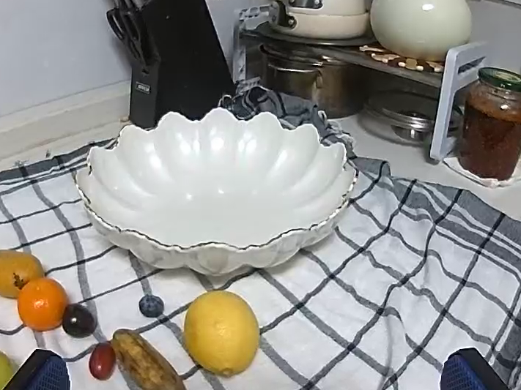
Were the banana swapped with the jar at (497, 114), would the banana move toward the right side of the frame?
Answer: Yes
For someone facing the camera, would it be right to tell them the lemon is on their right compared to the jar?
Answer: Yes
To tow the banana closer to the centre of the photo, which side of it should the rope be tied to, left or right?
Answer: Right
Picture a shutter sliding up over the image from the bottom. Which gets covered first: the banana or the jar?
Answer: The banana
